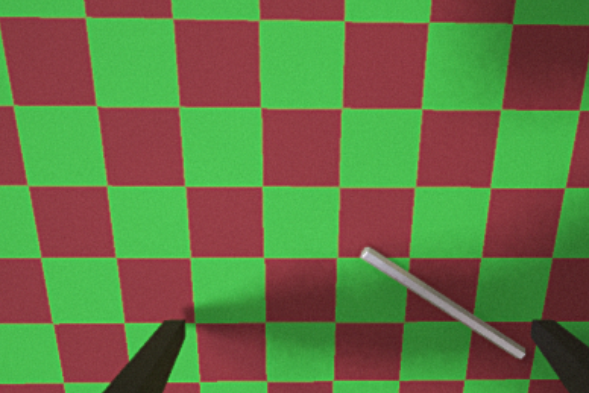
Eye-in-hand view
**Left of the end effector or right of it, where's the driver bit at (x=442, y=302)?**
right

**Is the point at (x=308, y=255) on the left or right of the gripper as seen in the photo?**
left

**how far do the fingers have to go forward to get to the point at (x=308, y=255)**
0.006 meters

